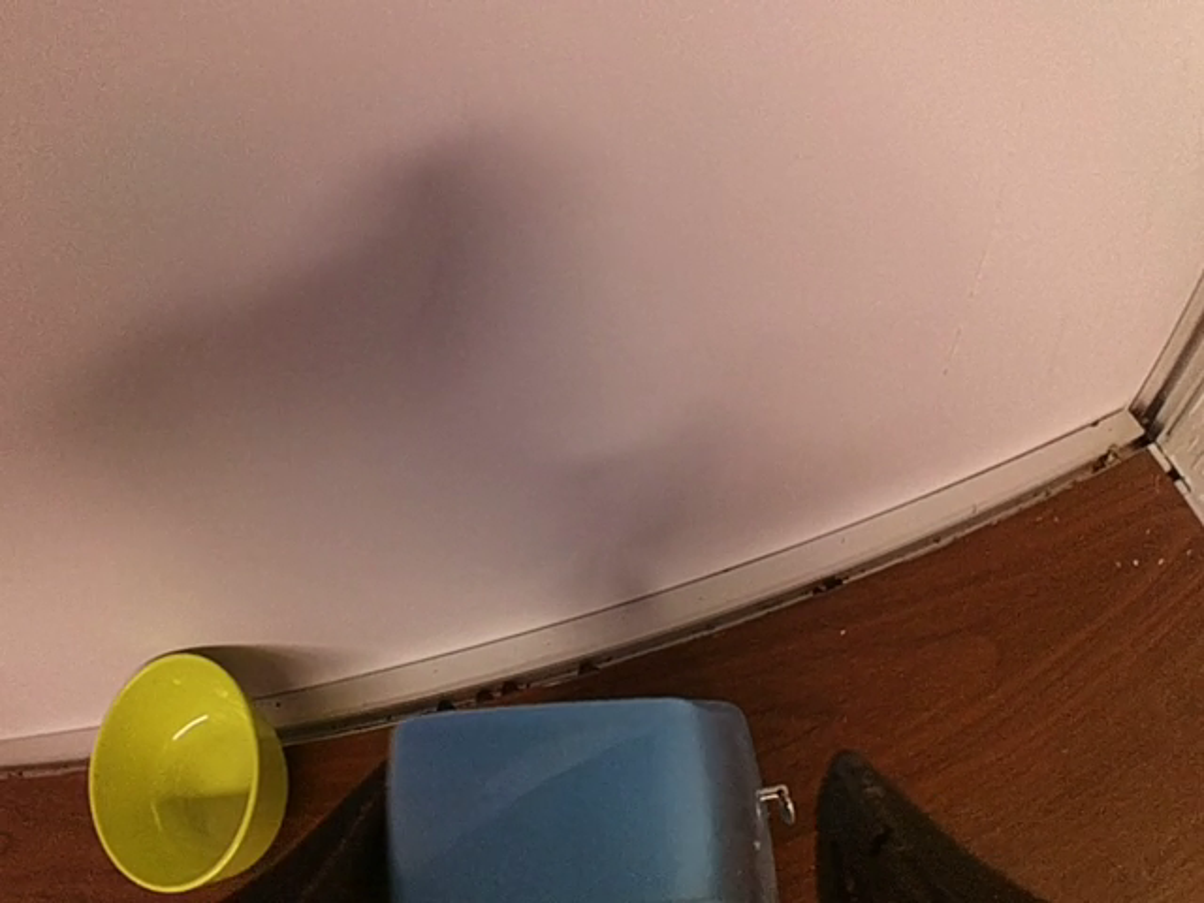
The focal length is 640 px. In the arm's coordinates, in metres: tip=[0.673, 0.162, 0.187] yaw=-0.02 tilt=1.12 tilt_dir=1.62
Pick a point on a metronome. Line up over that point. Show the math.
Metronome: at (574, 800)
Going straight down, the gripper lands at: (621, 788)
Gap right in the image ≈ 0.000 m
Gap up in the image ≈ -0.007 m
Image right, in the arm's axes = (cos(yaw), sin(yaw)) = (cos(-0.02), sin(-0.02)) = (1.000, -0.020)
Image up, in the arm's axes = (-sin(yaw), cos(yaw)) = (0.020, 1.000)
Move = gap right × image right + gap up × image up = 0.000 × (1.000, -0.020) + (-0.007) × (0.020, 1.000) = (0.000, -0.007) m
Target = tip + move = (0.673, 0.162) + (0.000, -0.007) = (0.673, 0.155) m
Length of the move = √(0.000² + (-0.007)²) = 0.007 m
Lined up before the move (within 0.02 m)? 0.007 < 0.02, so yes
